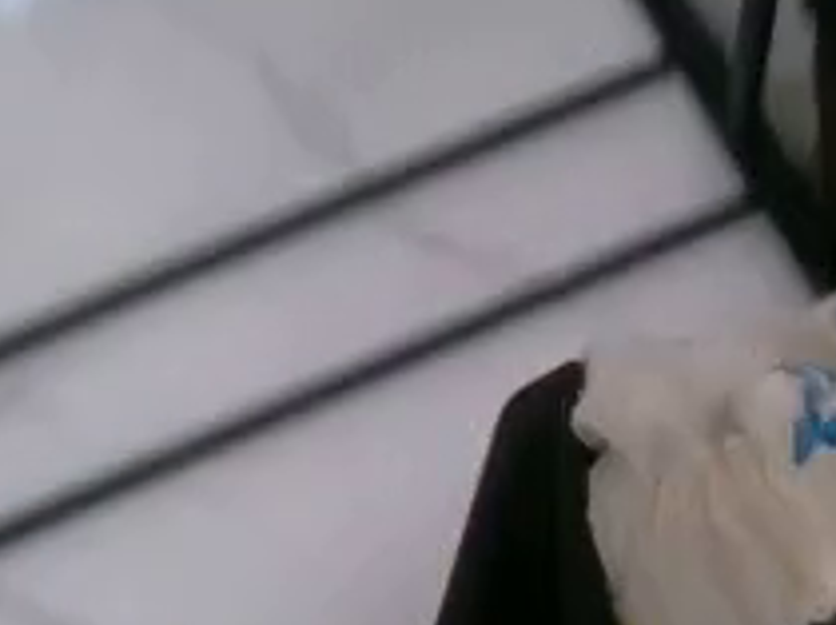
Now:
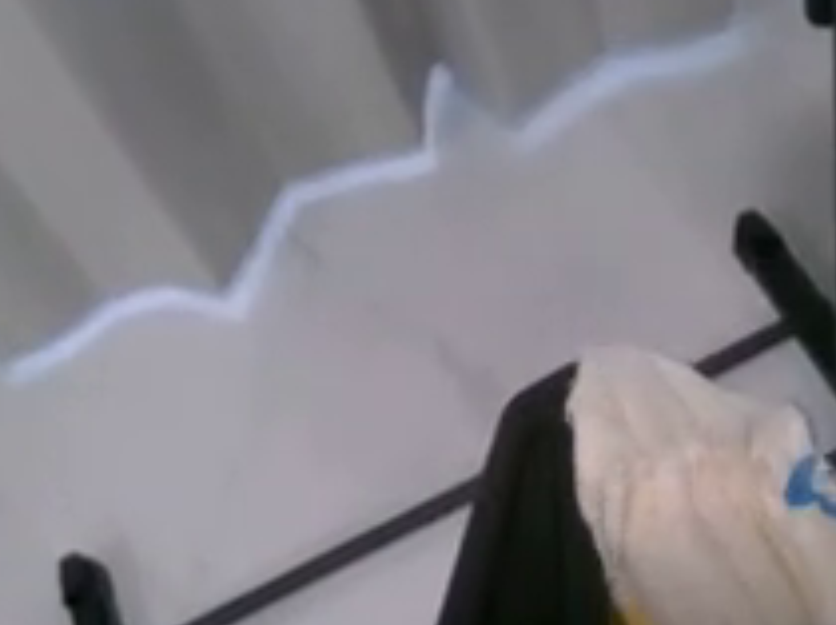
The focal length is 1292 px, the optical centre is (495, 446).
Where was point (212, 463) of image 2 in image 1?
out of view
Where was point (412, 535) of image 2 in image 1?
[204, 280]
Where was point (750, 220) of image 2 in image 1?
out of view
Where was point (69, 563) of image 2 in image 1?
out of view
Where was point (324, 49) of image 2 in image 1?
out of view
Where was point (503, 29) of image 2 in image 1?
out of view
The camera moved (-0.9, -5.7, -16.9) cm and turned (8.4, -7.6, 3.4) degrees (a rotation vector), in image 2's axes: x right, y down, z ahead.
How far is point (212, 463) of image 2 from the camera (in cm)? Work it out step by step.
In image 1: out of view, so can't triangulate
Depth by eye ≈ 128.0 cm
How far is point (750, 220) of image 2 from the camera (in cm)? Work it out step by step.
In image 1: out of view, so can't triangulate
Depth by eye ≈ 124.7 cm
